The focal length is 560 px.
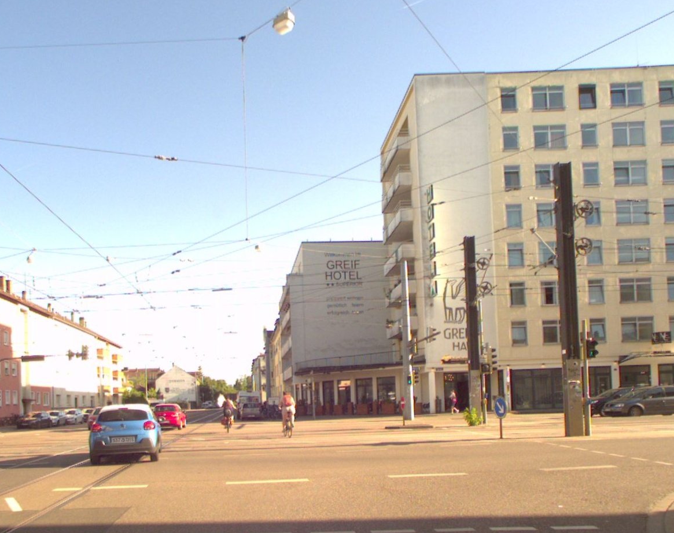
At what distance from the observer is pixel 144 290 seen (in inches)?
741

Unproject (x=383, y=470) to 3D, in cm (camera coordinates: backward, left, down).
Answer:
(-1061, -89, 389)

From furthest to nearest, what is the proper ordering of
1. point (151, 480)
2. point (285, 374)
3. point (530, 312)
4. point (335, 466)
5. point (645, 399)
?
point (285, 374)
point (530, 312)
point (645, 399)
point (335, 466)
point (151, 480)

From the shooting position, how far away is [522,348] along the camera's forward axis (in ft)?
138

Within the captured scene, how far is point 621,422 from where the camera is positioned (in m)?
24.1

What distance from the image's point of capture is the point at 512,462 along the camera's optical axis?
458 inches

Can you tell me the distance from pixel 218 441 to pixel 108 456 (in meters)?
6.28

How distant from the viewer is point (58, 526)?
231 inches

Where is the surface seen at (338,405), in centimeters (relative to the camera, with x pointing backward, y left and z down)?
(-4492, -2, 1106)

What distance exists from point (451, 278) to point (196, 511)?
3766cm

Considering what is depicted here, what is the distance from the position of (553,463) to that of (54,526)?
31.0ft

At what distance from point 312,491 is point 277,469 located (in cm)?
296

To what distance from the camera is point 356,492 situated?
8.21 m

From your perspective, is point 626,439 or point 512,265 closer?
point 626,439

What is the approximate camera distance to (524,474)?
9926mm

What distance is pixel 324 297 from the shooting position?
53.2 m

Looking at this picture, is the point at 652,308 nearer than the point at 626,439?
No

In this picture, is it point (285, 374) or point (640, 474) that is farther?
point (285, 374)

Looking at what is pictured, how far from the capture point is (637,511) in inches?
275

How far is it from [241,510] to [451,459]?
6.61 metres

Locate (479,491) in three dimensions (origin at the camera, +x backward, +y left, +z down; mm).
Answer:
(-8314, -2135, 3329)

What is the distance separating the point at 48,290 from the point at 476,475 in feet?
51.2

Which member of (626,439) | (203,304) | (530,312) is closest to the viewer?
(626,439)
